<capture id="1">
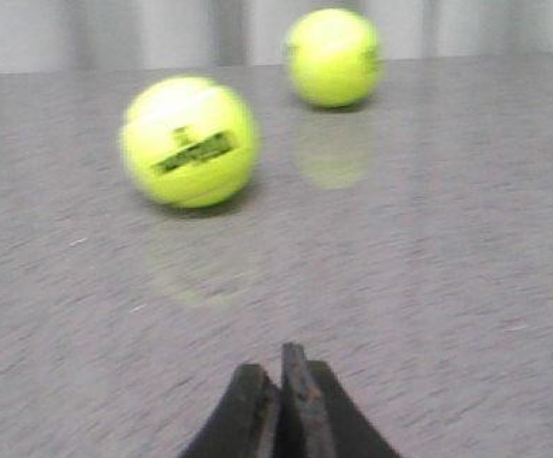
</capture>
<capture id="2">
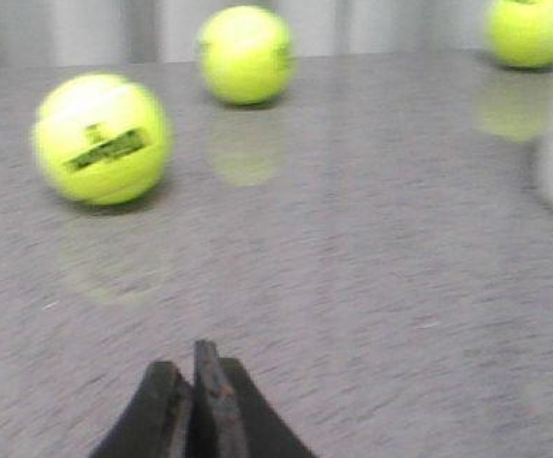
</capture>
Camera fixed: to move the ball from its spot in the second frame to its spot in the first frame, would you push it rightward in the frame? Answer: yes
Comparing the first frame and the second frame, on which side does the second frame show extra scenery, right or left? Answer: right
